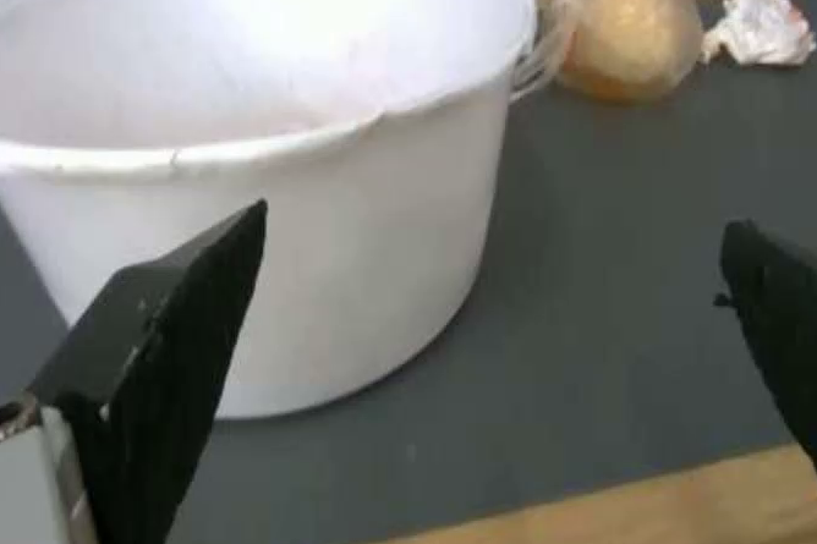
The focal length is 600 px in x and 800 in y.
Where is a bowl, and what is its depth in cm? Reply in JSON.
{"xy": [226, 152], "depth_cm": 15.1}
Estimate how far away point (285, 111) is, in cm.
34.4
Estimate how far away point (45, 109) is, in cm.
24.9
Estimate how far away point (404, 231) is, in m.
0.193
